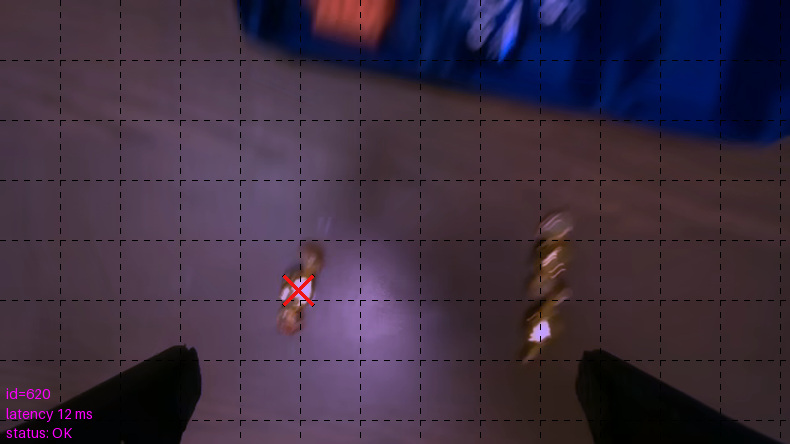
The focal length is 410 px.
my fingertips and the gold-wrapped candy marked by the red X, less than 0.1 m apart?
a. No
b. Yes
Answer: a.
